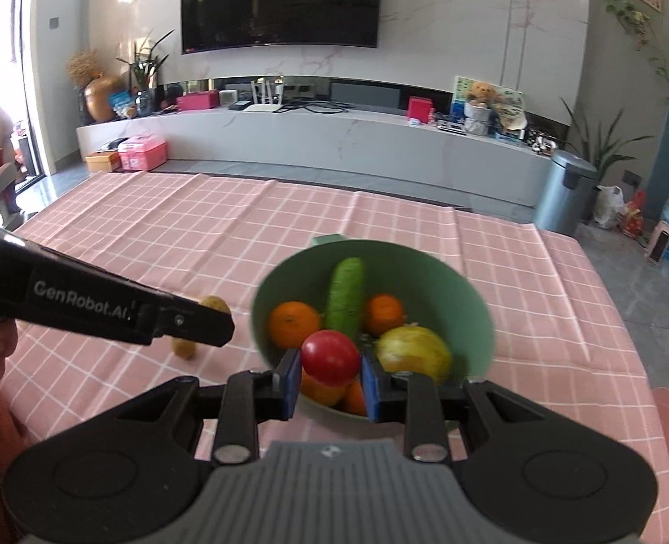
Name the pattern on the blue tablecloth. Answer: The tablecloth is pink, with a white grid pattern.
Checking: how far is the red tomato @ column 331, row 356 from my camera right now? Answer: 0.4 ft.
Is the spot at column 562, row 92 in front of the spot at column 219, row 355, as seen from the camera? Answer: No.
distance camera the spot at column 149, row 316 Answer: 0.3 ft.
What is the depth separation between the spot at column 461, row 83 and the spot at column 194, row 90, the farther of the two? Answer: 1.2 ft.
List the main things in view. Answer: Gripper, red tomato, green bowl, oranges, cucumber, yellowish fruit, tablecloth, TV, plants, trash can, boxes.
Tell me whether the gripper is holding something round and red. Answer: Yes, it is.
